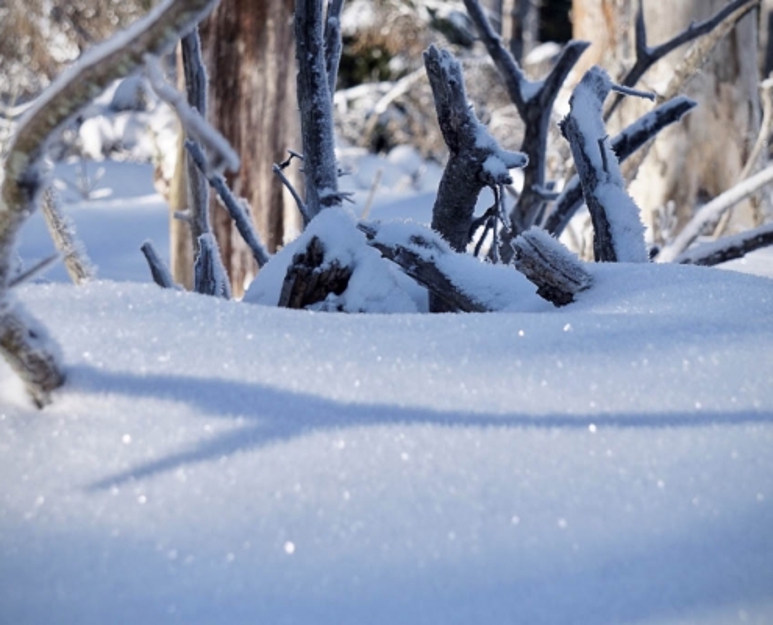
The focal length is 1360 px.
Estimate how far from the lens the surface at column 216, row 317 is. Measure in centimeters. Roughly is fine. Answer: I'd say 199 cm.
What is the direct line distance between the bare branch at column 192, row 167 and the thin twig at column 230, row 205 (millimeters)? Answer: Just about 324 mm.
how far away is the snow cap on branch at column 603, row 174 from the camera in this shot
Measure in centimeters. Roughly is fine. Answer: The camera is 260 cm from the snow cap on branch at column 603, row 174.
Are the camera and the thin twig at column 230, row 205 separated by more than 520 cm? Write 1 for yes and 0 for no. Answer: 0
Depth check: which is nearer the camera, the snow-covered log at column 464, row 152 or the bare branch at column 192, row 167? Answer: Going with the snow-covered log.
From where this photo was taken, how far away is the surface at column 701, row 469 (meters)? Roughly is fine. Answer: Approximately 1.80 m.
